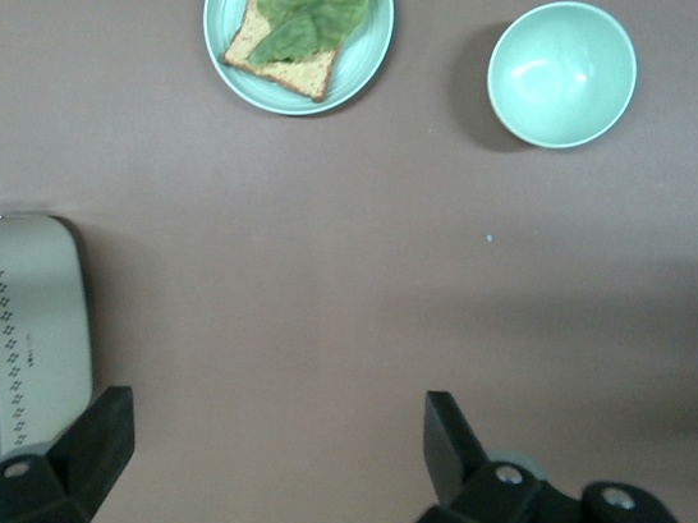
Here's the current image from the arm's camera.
the green bowl breadth (inches): 5.5
the green plate near (362, 55) ↔ the green bowl near (564, 62) distance (inches): 8.1
